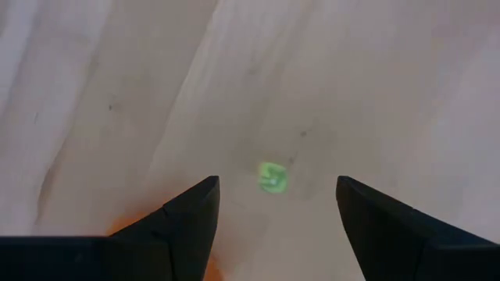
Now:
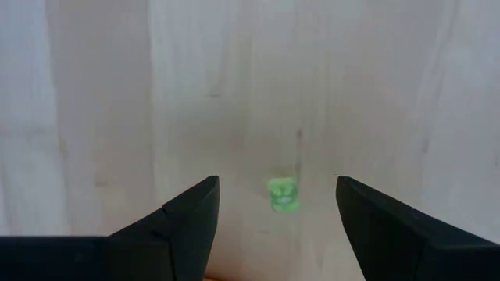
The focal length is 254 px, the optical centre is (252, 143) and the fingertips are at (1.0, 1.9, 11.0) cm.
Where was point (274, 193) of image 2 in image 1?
[264, 175]
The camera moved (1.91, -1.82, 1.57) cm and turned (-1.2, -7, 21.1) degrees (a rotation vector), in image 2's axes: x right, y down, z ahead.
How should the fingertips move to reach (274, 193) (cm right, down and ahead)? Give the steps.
Same point in image 1: (264, 175)
Lens distortion: small
Without the rotation = (264, 175) rotated by (1.2, 7, -21.1) degrees = (305, 158)
Parallax in y = 158 − 193 = -35 px
Pixels from centre = 158 − 143 = 15 px
Depth = (focal length × move down − pixels from centre × move ahead) / parallax = (254 × (-1.82) − 15 × 1.57) / (-35) = (-462.28 − 23.55) / (-35) = -485.83 / (-35) = 13.9 cm
Right of the camera = (x − centre x) × depth / focal length = (274 − 252) × 13.9 / 254 = 1.2 cm
Down from the camera = (y − centre y) × depth / focal length = (193 − 143) × 13.9 / 254 = 2.7 cm
Offset = (right, down, depth) − fingertips = (1.2, 2.7, 13.9) − (1.0, 1.9, 11.0) = (0.2, 0.8, 2.9) cm
Between the fingers? no
